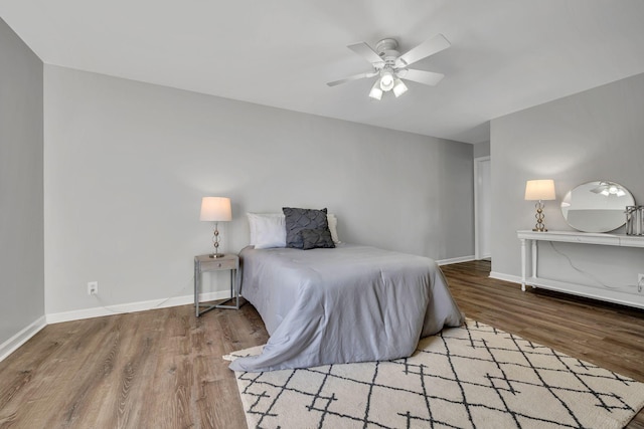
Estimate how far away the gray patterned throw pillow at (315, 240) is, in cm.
312.5
